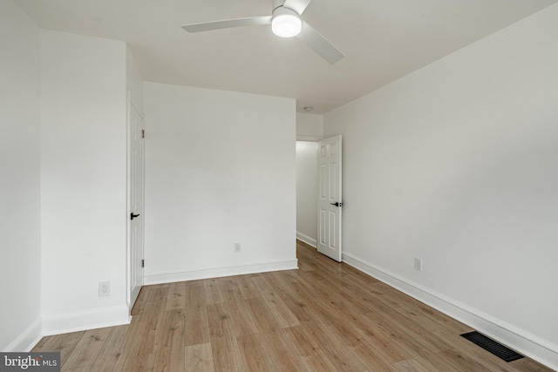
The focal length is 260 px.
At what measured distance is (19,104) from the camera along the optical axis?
1.92m

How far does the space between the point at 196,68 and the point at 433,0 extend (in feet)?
7.37

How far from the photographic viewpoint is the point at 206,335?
87.2 inches

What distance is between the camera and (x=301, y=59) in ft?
8.76

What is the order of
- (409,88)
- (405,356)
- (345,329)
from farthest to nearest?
(409,88), (345,329), (405,356)

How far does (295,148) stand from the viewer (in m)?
3.95

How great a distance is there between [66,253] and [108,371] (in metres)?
1.07

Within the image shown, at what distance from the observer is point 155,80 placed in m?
3.24

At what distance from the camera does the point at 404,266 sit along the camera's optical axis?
10.2ft

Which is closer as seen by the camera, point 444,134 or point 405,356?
point 405,356

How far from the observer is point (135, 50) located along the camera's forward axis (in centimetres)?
252

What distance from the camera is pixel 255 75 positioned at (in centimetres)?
307

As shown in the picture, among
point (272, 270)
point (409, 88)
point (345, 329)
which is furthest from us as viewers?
point (272, 270)

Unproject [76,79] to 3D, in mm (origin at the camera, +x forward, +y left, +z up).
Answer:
(2289, 1764, 926)

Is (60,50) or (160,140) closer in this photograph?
(60,50)

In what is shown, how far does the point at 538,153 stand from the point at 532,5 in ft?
3.43

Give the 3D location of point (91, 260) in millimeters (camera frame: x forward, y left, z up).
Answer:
(2328, 1655, -656)

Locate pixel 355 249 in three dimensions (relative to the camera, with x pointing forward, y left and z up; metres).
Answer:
(3.96, -1.15, -0.96)

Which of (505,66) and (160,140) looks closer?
(505,66)

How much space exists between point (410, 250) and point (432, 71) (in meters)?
1.96

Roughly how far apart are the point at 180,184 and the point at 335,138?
7.92 feet

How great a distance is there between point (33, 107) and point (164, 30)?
1210 millimetres

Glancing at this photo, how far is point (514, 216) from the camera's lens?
207cm
